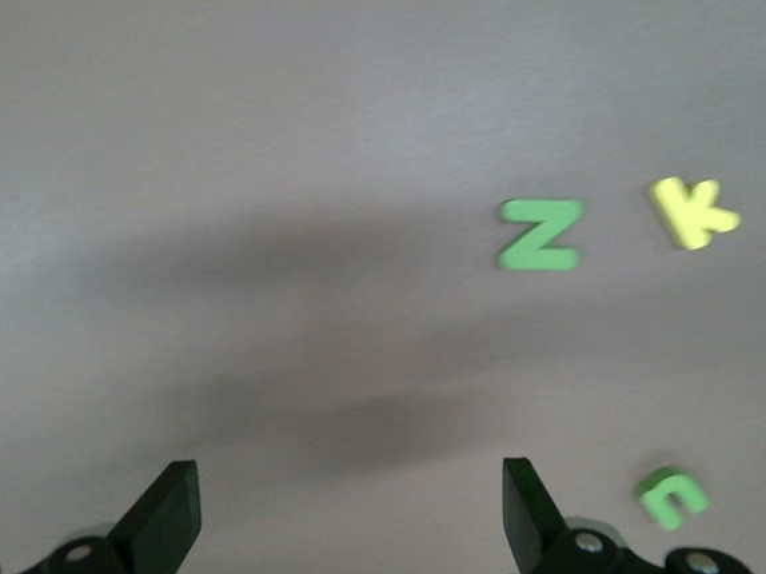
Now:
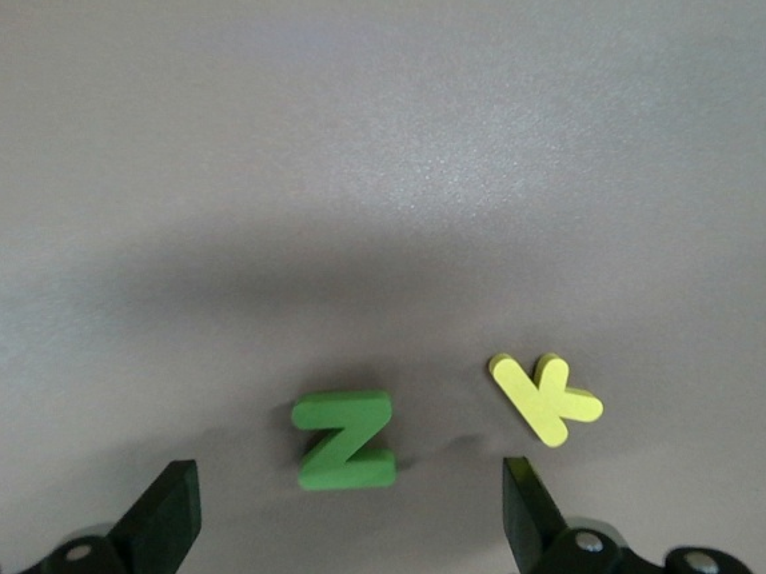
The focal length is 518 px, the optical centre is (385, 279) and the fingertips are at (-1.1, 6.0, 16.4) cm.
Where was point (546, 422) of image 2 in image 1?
[693, 230]
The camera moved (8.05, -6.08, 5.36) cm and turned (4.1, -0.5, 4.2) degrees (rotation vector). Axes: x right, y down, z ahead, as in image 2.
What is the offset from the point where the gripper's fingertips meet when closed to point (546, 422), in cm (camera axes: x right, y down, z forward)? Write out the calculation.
Match in image 1: (693, 230)
Lens distortion: small
With the camera's turn undone = (693, 230) rotated by (-4.1, 0.5, -4.2) degrees = (694, 244)
Parallax in y = 244 - 422 = -178 px
Pixels from centre = 244 - 279 = -35 px
Depth = (focal length × move down - pixels from centre × move ahead) / parallax = (518 × (-6.08) - (-35) × 5.36) / (-178) = (-3149.44 - (-187.6)) / (-178) = -2961.84 / (-178) = 16.6 cm
Right of the camera = (x - centre x) × depth / focal length = (546 - 385) × 16.6 / 518 = 5.2 cm
Down from the camera = (y - centre y) × depth / focal length = (422 - 279) × 16.6 / 518 = 4.6 cm
From the fingertips = (right, down, depth) - fingertips = (5.2, 4.6, 16.6) - (-1.1, 6.0, 16.4) = (6.3, -1.4, 0.2) cm
Between the fingers? no
